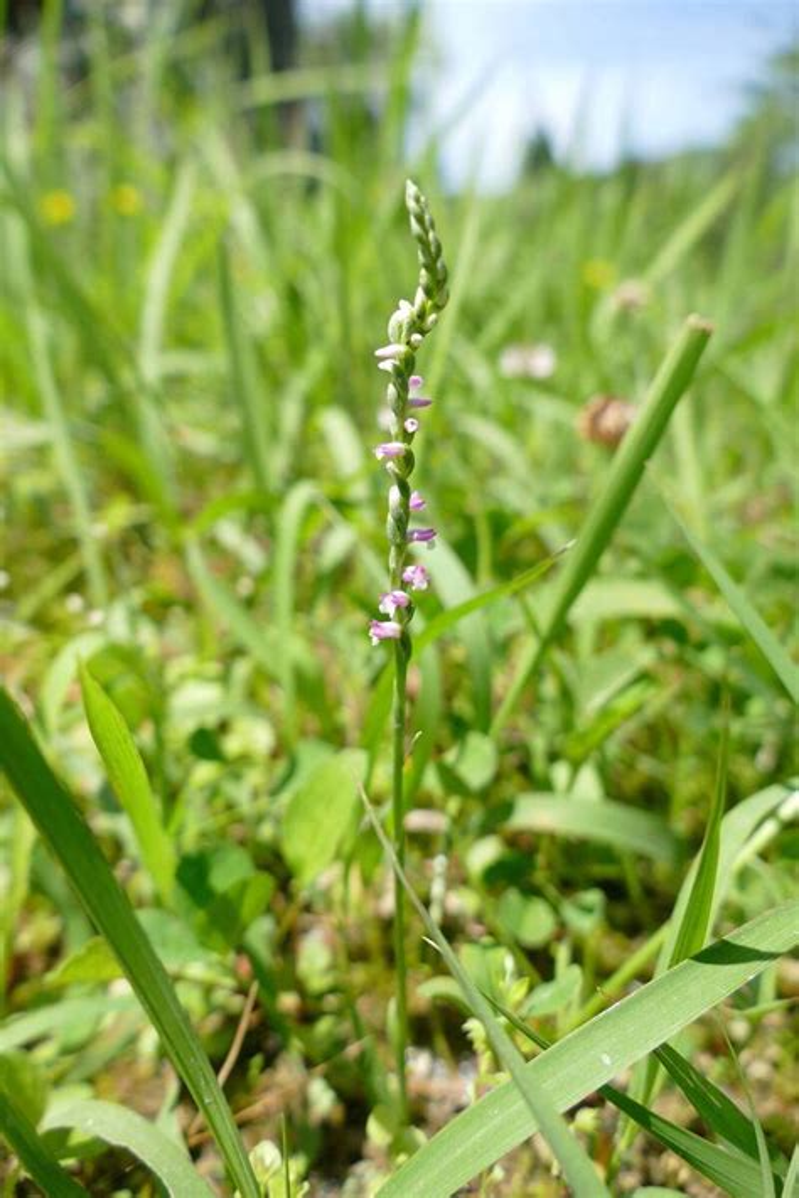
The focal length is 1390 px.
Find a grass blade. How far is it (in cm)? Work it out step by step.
Position in the image: (614, 497)
Edges: (496, 730), (702, 319)
Size in pixels = sqrt((702 - 496)^2 + (730 - 319)^2) = 460 px
Physical size ≈ 8.4 cm
Depth = focal length * physical size / size in pixels = 1390 * 8.4 / 460 = 25.4 cm
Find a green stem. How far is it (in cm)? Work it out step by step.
Position in the image: (402, 861)
Edges: (398, 642), (402, 1121)
Size in pixels = sqrt((402 - 398)^2 + (1121 - 642)^2) = 479 px
Physical size ≈ 7.9 cm
Depth = focal length * physical size / size in pixels = 1390 * 7.9 / 479 = 22.9 cm
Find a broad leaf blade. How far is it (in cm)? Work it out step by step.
Position in the image: (128, 782)
Edges: (85, 666), (167, 903)
Size in pixels = sqrt((167 - 85)^2 + (903 - 666)^2) = 251 px
Physical size ≈ 4.3 cm
Depth = focal length * physical size / size in pixels = 1390 * 4.3 / 251 = 23.8 cm
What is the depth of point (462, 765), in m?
0.30
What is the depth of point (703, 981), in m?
0.21
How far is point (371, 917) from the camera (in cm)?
32.5
